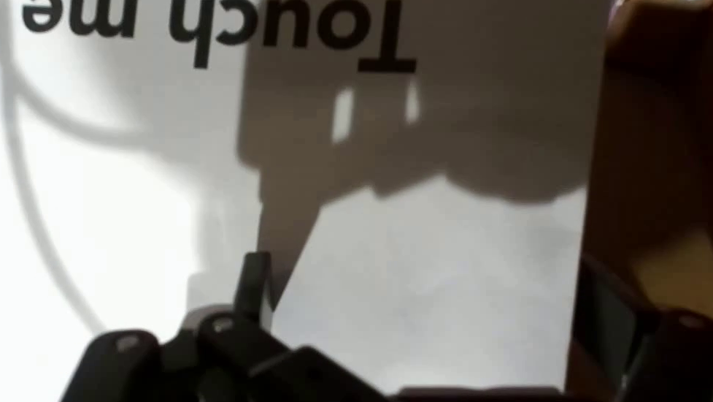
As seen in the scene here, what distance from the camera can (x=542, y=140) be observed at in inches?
5.77

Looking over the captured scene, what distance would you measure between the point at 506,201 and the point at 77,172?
0.423ft

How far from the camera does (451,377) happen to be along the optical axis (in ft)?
0.488

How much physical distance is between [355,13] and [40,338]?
0.140 metres

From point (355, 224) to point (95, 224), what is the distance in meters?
0.082

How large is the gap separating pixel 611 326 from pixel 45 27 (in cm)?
18.5

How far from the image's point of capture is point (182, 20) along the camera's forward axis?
160mm

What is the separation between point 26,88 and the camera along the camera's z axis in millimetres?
165

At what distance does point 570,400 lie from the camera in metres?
0.096

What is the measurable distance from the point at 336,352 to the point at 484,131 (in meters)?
0.075

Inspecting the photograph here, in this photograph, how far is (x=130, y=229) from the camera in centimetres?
16.1

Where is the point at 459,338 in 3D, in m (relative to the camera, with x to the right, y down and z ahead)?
(0.028, 0.038, 0.149)

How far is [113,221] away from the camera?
161 mm

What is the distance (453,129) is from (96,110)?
0.108m

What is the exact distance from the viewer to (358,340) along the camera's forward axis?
5.98 inches

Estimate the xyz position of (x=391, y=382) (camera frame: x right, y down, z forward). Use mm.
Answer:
(10, 51, 151)

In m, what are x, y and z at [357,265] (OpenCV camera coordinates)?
(0.000, 0.019, 0.152)

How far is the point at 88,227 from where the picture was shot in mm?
162
